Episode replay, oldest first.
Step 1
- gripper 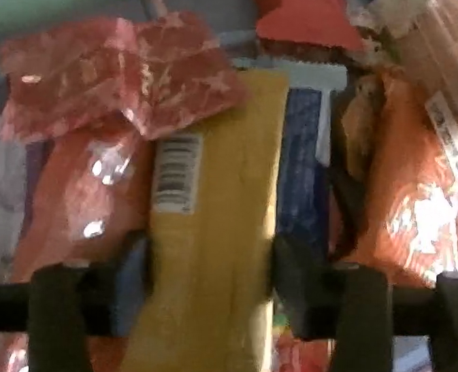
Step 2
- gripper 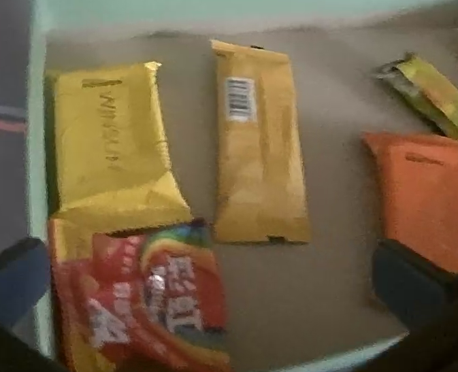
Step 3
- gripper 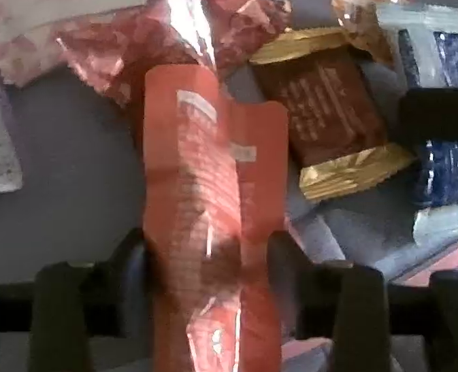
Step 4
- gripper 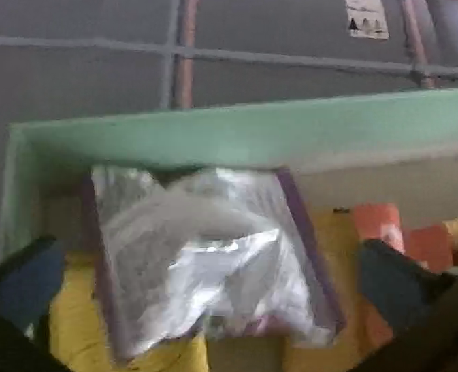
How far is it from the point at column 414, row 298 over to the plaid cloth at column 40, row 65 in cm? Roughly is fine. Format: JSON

{"answer_cm": 25}

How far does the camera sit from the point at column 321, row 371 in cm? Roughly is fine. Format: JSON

{"answer_cm": 19}

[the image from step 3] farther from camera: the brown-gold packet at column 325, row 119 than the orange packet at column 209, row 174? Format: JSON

{"answer": true}

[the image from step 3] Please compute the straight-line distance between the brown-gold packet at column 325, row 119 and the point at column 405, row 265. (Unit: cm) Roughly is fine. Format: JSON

{"answer_cm": 7}

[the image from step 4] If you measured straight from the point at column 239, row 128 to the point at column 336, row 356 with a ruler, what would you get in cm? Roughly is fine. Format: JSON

{"answer_cm": 10}

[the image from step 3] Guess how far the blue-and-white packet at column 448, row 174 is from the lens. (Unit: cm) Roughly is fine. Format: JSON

{"answer_cm": 18}

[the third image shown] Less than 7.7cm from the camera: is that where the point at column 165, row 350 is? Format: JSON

{"answer": false}

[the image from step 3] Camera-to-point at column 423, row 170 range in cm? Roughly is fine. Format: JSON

{"answer_cm": 18}

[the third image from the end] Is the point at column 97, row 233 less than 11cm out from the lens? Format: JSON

{"answer": false}

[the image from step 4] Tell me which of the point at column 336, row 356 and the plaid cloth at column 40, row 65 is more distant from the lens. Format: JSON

{"answer": "plaid cloth at column 40, row 65"}

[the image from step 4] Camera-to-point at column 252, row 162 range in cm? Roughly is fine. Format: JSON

{"answer_cm": 23}

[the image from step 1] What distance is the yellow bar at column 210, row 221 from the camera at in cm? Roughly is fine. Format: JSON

{"answer_cm": 15}

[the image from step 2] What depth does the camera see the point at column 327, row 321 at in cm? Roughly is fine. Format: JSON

{"answer_cm": 25}

